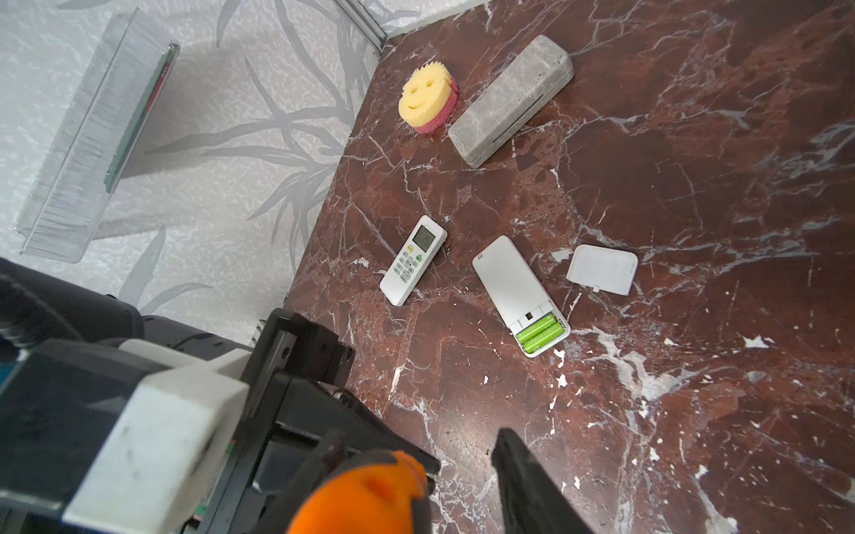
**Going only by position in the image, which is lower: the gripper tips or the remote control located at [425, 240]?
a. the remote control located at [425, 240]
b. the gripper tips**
b. the gripper tips

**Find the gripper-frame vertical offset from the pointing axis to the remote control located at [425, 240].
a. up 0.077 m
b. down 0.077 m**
b. down 0.077 m

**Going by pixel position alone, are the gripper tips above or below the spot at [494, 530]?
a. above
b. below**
a. above

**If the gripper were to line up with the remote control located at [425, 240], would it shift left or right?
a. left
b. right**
b. right

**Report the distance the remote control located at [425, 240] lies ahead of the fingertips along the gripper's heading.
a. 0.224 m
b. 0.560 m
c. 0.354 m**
c. 0.354 m

